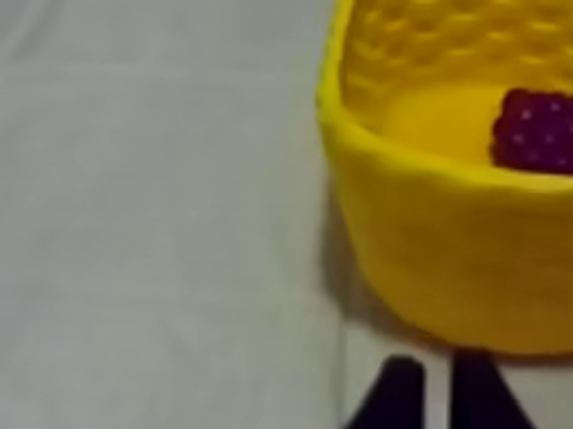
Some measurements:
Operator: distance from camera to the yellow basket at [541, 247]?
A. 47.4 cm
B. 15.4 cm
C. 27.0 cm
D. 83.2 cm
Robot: C.
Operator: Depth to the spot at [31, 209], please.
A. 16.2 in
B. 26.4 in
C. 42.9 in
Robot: A.
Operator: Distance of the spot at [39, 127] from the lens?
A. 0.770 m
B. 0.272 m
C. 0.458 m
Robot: C.
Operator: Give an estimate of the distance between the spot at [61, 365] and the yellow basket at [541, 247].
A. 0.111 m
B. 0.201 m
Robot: B.
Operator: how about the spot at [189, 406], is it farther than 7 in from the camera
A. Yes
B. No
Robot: A.
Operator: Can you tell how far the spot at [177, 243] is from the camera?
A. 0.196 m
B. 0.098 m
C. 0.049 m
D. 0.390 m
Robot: D.
